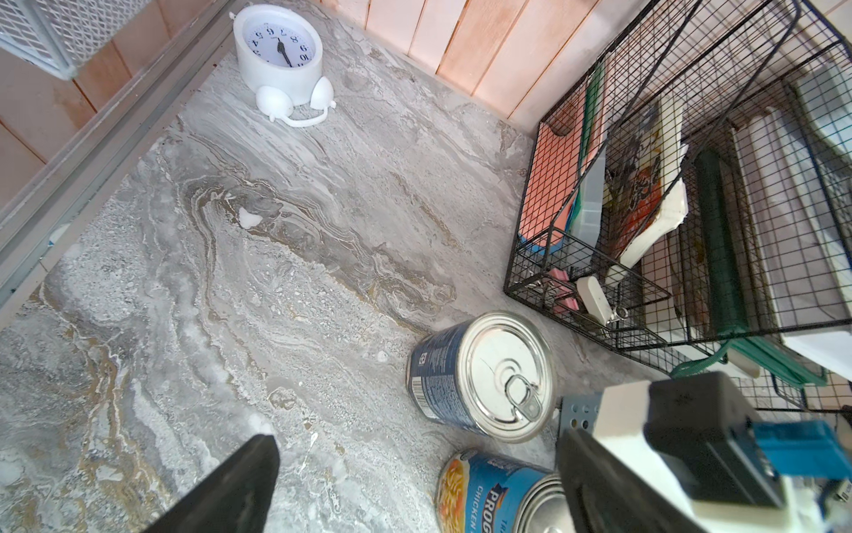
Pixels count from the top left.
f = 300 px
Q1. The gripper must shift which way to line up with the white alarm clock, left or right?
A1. left

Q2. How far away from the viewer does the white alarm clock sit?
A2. roughly 31.7 cm

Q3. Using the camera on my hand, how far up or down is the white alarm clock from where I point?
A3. up by 14.7 cm

